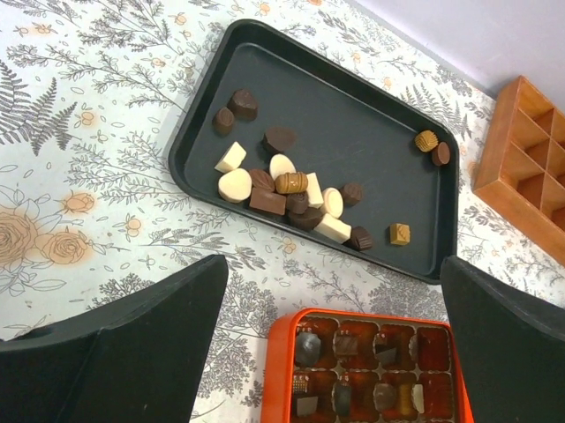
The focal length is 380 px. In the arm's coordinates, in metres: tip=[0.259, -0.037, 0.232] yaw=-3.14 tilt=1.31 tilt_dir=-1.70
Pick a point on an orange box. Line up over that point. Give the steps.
Orange box: pixel (425, 365)
Where the gripper would land: (218, 326)
Gap right in the picture ≈ 0.208 m
Gap up in the picture ≈ -0.028 m
Picture right, in the arm's axes = (cos(yaw), sin(yaw)) = (cos(-3.14), sin(-3.14)) = (-1.000, -0.002)
Picture up, in the arm's axes = (-sin(yaw), cos(yaw)) = (0.002, -1.000)
Move = gap right * picture right + gap up * picture up = 0.208 * (-1.000, -0.002) + (-0.028) * (0.002, -1.000) = (-0.208, 0.028) m
Target = tip + move = (0.259, -0.037) + (-0.208, 0.028) = (0.051, -0.009) m
Length of the move = sqrt((-0.208)^2 + 0.028^2) = 0.210 m
Lined up before moving (within 0.02 m)? 0.210 >= 0.02, so no
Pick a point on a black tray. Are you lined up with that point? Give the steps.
Black tray: pixel (355, 125)
Where the gripper would land: (218, 326)
Gap right in the picture ≈ 0.139 m
Gap up in the picture ≈ 0.262 m
Picture right, in the arm's axes = (cos(yaw), sin(yaw)) = (cos(-3.14), sin(-3.14)) = (-1.000, -0.002)
Picture up, in the arm's axes = (-sin(yaw), cos(yaw)) = (0.002, -1.000)
Move = gap right * picture right + gap up * picture up = 0.139 * (-1.000, -0.002) + 0.262 * (0.002, -1.000) = (-0.138, -0.262) m
Target = tip + move = (0.259, -0.037) + (-0.138, -0.262) = (0.121, -0.299) m
Length of the move = sqrt((-0.138)^2 + (-0.262)^2) = 0.296 m
Lined up (within 0.02 m)? 0.296 >= 0.02, so no
